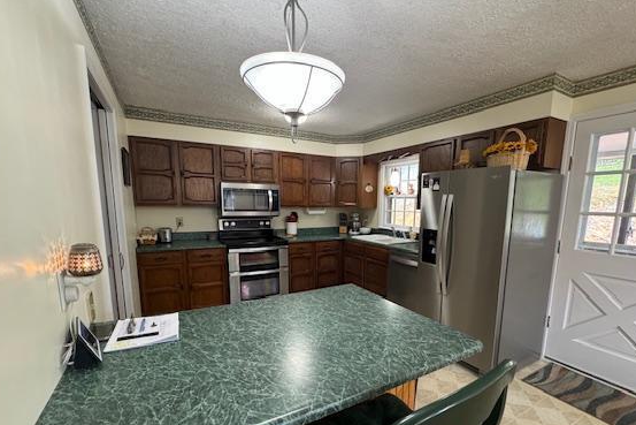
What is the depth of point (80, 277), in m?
0.990
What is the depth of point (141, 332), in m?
1.203
